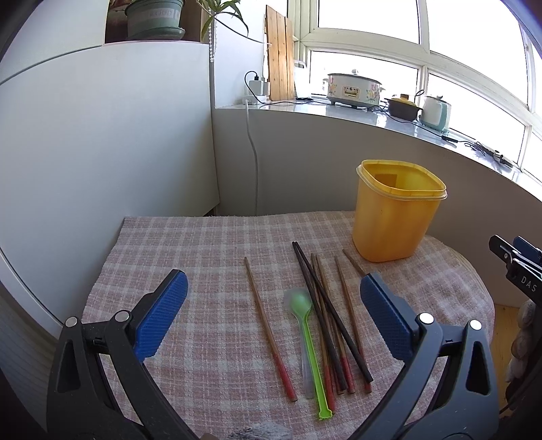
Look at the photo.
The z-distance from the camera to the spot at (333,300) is 24 centimetres.
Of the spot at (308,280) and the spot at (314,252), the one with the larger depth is the spot at (314,252).
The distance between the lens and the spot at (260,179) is 57 centimetres.
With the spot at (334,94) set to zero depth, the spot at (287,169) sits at -25 centimetres.
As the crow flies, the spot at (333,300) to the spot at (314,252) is 9 centimetres.
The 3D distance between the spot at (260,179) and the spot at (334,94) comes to 55 centimetres.
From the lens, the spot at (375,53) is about 73 centimetres away.
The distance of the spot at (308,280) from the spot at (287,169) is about 32 centimetres.
